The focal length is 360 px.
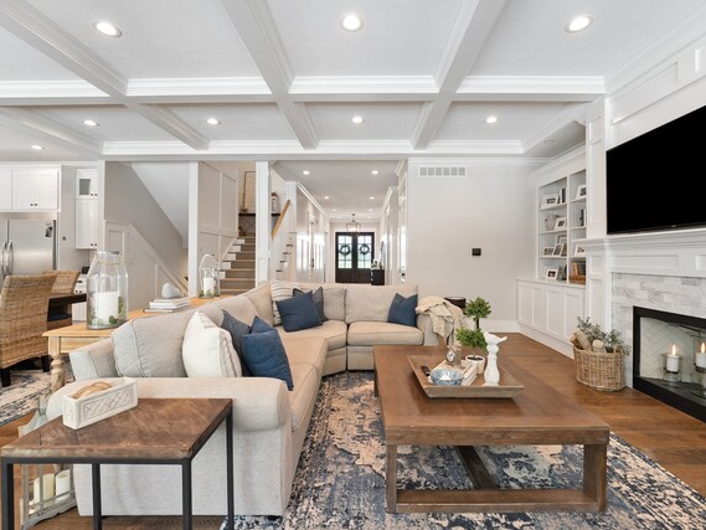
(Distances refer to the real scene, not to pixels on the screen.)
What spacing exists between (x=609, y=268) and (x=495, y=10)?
8.55 feet

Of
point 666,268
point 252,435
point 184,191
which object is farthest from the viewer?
point 184,191

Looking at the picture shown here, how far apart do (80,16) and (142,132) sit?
8.32ft

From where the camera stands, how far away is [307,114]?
167 inches

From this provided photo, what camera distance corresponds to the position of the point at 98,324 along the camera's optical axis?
2113 mm

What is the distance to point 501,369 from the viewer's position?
2.22m

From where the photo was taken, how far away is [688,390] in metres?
2.85

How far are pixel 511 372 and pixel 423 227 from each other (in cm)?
369

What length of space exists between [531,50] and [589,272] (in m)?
2.26

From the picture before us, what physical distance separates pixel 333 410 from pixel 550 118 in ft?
13.4

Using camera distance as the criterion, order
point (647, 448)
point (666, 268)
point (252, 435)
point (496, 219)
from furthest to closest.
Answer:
1. point (496, 219)
2. point (666, 268)
3. point (647, 448)
4. point (252, 435)

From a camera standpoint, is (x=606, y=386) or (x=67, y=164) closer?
(x=606, y=386)

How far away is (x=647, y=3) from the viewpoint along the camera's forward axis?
2.44 meters

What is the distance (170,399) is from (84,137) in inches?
209

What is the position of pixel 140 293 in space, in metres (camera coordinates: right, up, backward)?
(-3.82, -0.51, -6.56)

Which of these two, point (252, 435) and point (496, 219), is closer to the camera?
point (252, 435)

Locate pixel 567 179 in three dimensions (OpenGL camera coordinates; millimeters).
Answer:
(2789, 1113, -4670)

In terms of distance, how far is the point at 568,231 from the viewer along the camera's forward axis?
475cm

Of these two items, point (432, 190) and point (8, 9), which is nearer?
point (8, 9)

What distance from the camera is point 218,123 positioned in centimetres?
463

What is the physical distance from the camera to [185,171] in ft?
20.6

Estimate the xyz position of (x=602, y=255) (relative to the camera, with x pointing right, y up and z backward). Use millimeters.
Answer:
(2486, 100, -3581)

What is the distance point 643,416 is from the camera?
267 cm
